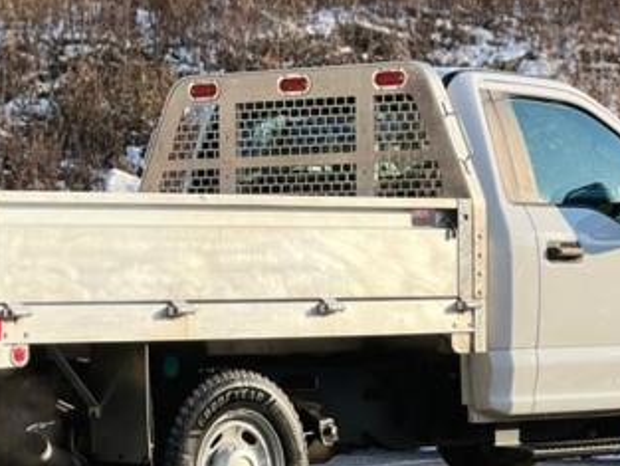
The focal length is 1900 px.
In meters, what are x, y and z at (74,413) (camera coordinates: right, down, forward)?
(-1.00, 0.77, 8.02)

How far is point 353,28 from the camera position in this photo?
28295 millimetres

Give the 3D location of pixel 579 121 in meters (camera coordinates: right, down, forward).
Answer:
(1.42, -0.58, 10.04)

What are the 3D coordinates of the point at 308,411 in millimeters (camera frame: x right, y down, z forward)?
(-9, 838, 8898)

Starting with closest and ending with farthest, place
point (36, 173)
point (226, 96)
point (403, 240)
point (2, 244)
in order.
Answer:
point (2, 244) → point (403, 240) → point (226, 96) → point (36, 173)

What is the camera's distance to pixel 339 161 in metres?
9.74

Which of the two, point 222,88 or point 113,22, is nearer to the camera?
point 222,88

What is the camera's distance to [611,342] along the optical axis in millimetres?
9731

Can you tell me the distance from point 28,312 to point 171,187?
3.13 meters

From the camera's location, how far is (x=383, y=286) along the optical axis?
8508 millimetres

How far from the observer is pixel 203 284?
7.87 metres

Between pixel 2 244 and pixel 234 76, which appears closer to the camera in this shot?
pixel 2 244

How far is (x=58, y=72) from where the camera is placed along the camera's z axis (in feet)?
90.4

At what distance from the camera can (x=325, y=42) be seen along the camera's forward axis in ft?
91.0

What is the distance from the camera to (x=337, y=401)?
9153 mm

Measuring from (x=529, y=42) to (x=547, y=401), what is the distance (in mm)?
19378

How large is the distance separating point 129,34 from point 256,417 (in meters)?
20.4

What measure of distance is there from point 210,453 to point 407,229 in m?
1.37

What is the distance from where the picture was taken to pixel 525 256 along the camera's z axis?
9.22m

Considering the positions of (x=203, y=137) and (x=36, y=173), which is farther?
(x=36, y=173)

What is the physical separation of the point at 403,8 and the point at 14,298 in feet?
73.1

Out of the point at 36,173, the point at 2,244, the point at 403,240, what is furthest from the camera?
the point at 36,173

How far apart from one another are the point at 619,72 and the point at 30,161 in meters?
8.54
